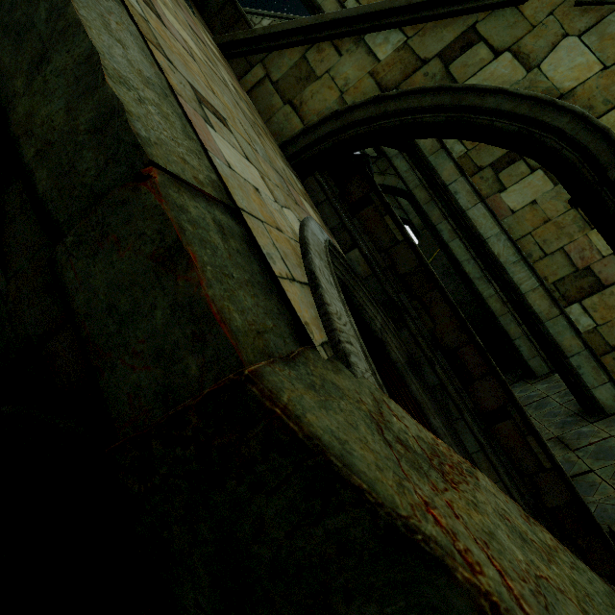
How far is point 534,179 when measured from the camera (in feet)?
25.4

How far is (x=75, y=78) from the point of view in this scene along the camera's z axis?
1250mm

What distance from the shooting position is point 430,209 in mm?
12391

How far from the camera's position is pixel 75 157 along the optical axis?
4.05 ft

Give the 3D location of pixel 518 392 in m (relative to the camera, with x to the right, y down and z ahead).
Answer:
(7.45, 3.00, 10.86)

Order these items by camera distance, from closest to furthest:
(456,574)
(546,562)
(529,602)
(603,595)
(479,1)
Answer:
(456,574) < (529,602) < (546,562) < (603,595) < (479,1)

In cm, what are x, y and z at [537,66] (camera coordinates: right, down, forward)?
(312, -326, 417)

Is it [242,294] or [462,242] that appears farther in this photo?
[462,242]

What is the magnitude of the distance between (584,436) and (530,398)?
3.18m

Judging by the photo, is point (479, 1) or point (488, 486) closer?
point (488, 486)

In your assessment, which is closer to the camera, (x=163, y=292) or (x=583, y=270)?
(x=163, y=292)

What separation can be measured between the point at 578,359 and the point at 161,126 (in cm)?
957

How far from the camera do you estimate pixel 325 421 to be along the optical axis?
0.91 metres

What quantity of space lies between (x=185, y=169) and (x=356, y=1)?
38.6 feet

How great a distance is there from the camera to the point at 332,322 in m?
1.64

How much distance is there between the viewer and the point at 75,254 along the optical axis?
1172mm

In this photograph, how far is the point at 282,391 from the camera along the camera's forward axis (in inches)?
35.6

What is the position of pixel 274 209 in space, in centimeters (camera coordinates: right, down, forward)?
(-24, -70, 220)

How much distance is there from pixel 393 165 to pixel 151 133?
1344 centimetres

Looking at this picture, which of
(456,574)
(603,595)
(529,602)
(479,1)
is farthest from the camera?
(479,1)

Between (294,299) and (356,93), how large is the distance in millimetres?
4926

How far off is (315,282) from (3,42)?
181 centimetres

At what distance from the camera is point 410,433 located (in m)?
1.29
